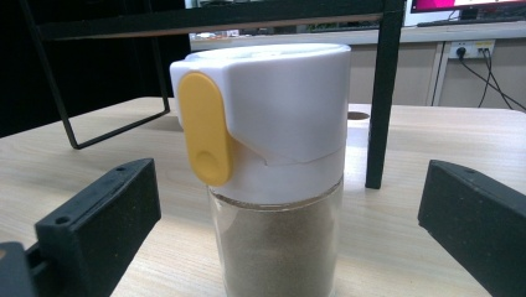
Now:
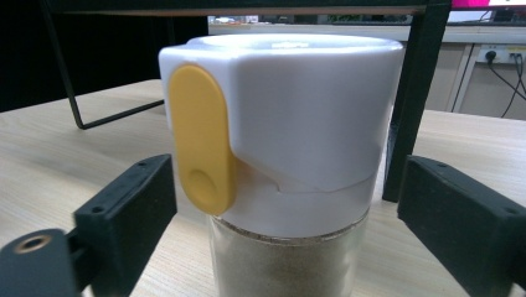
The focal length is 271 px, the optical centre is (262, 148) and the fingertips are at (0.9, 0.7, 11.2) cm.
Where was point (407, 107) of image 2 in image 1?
[378, 101]
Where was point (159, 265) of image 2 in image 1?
[166, 261]
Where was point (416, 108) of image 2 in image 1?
[385, 101]
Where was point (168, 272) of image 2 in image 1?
[175, 266]
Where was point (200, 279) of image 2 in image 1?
[205, 269]
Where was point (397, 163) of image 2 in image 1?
[375, 154]
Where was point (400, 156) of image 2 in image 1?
[377, 147]
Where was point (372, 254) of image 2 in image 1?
[357, 233]
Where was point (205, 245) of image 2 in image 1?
[207, 241]
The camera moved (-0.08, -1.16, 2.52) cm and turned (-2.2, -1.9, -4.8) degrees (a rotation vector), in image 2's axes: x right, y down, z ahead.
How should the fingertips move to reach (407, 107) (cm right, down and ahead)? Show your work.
Same point in image 1: (378, 101)
Lens distortion: small
With the camera's turn undone = (378, 101) rotated by (2.2, 1.9, 4.8) degrees = (394, 100)
Parallax in x = 394 - 407 = -13 px
Pixels from centre = 394 - 262 = 132 px
Depth = (focal length * move right - pixels from centre * move ahead) / parallax = (271 * (-0.08) - 132 * 2.52) / (-13) = (-21.68 - 332.64) / (-13) = -354.32 / (-13) = 27.3 cm
Right of the camera = (x - centre x) * depth / focal length = (407 - 262) * 27.3 / 271 = 14.6 cm
Down from the camera = (y - centre y) * depth / focal length = (107 - 148) * 27.3 / 271 = -4.1 cm
From the fingertips = (right, down, depth) - fingertips = (14.6, -4.1, 27.3) - (0.9, 0.7, 11.2) = (13.7, -4.8, 16.1) cm
Would closing now pinch that exact spot? no
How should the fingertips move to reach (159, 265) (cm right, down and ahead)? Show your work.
Same point in image 1: (166, 261)
Lens distortion: small
With the camera's turn undone = (166, 261) rotated by (2.2, 1.9, 4.8) degrees = (169, 240)
Parallax in y = 240 - 265 = -25 px
Pixels from centre = 240 - 148 = 92 px
Depth = (focal length * move down - pixels from centre * move ahead) / parallax = (271 * (-1.16) - 92 * 2.52) / (-25) = (-314.36 - 231.84) / (-25) = -546.2 / (-25) = 21.8 cm
Right of the camera = (x - centre x) * depth / focal length = (159 - 262) * 21.8 / 271 = -8.3 cm
Down from the camera = (y - centre y) * depth / focal length = (265 - 148) * 21.8 / 271 = 9.4 cm
From the fingertips = (right, down, depth) - fingertips = (-8.3, 9.4, 21.8) - (0.9, 0.7, 11.2) = (-9.2, 8.7, 10.6) cm
Would closing now pinch that exact spot? no
